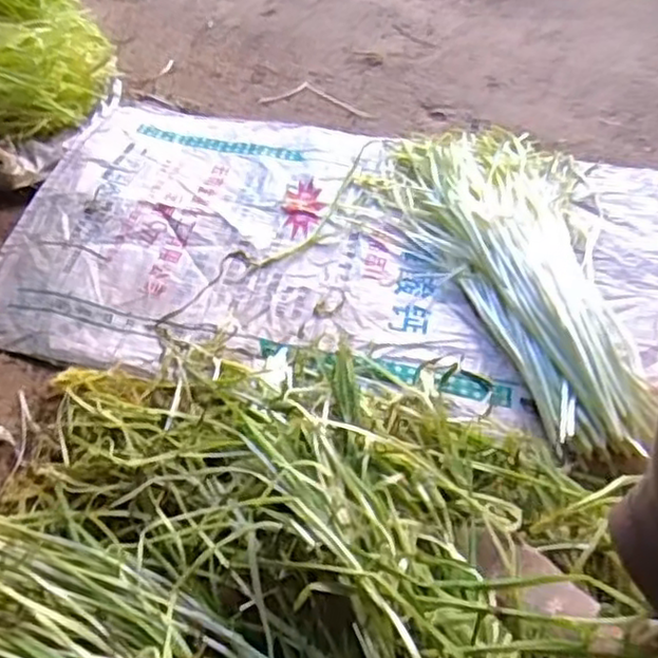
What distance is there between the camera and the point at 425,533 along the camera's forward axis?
0.624 metres

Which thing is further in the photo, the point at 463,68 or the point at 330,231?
the point at 463,68

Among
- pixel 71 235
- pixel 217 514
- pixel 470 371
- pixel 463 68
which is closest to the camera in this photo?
pixel 217 514

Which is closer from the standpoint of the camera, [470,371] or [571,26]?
[470,371]

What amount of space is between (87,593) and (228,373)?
0.851 feet

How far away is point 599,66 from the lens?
1324 mm

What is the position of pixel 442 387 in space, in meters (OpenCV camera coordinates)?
(0.123, 0.061, 0.819)

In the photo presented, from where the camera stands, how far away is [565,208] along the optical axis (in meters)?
1.022

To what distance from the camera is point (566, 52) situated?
4.469ft

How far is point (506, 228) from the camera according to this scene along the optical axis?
0.899m

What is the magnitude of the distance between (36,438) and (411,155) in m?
0.663

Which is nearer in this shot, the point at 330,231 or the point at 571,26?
the point at 330,231

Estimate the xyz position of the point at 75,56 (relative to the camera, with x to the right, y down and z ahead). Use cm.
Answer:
(-43.4, -46.7, 115.8)

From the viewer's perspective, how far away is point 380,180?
3.466 feet

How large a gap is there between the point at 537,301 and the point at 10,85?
84.3 centimetres

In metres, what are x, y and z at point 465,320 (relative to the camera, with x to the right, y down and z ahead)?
(0.163, -0.013, 0.888)

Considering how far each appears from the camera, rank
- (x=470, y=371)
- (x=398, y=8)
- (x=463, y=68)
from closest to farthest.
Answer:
1. (x=470, y=371)
2. (x=463, y=68)
3. (x=398, y=8)

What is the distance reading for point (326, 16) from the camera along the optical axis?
1461 millimetres

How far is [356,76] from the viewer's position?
1.285 m

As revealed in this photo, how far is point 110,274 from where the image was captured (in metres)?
0.901

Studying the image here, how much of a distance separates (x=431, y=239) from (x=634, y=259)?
26.4cm

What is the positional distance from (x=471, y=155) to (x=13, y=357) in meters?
0.686

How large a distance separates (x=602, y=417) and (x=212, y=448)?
0.395 meters
